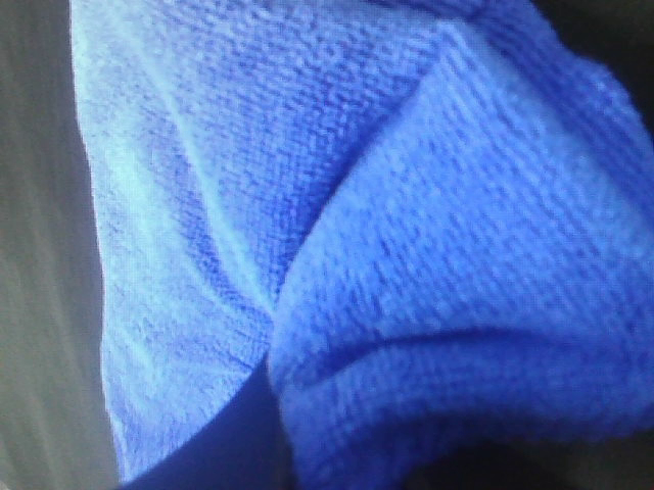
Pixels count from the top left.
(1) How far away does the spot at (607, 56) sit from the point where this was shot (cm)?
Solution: 8 centimetres
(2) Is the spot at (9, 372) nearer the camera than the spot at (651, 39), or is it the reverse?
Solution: The spot at (651, 39)
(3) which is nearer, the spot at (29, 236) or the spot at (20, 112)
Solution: The spot at (20, 112)
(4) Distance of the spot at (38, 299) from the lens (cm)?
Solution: 26 centimetres
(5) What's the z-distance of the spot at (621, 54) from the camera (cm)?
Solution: 8 centimetres
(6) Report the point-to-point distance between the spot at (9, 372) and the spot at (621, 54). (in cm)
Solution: 36 centimetres
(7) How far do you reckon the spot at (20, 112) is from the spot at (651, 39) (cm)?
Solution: 22 centimetres
